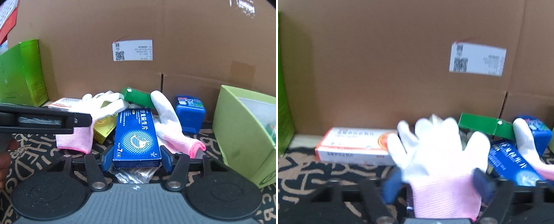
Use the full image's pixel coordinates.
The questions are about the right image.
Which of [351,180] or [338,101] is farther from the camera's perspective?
[338,101]

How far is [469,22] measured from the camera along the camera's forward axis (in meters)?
0.198

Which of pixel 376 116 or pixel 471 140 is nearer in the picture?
pixel 471 140

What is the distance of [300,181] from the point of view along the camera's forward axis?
0.175 m

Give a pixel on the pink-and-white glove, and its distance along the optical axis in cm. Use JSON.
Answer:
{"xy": [436, 149], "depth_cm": 17.2}

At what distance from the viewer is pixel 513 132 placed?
0.697ft

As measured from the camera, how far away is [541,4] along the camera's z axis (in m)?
0.177

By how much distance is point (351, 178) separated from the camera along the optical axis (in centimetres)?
19.2

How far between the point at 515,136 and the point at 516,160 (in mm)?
43

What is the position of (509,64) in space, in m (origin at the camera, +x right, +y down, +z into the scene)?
(0.133, -0.072, 0.227)

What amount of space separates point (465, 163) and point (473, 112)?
11.9 cm

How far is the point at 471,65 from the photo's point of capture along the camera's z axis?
22.7 centimetres

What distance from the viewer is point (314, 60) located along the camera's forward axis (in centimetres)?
21.2

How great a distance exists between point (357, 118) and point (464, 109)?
163 millimetres

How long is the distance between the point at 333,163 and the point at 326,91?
0.102 m

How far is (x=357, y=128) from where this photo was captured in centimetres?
26.6

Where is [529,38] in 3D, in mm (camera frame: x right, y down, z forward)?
(161, -114, 205)

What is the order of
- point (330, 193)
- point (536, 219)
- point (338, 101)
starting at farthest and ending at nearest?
point (338, 101) → point (330, 193) → point (536, 219)
